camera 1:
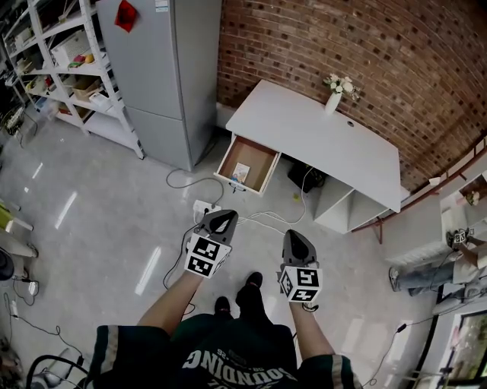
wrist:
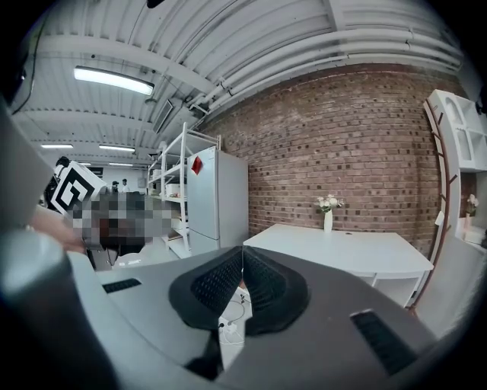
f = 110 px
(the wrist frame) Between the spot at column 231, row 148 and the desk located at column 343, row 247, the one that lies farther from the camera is the spot at column 231, row 148.
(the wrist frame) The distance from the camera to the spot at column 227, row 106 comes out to 1.77 m.
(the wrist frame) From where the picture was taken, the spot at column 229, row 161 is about 1.16 m away.
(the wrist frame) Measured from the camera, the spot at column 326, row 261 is 0.49 m away.
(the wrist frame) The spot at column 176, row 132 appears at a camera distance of 2.52 m.
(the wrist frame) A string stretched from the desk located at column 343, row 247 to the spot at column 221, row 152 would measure 1.25 m.
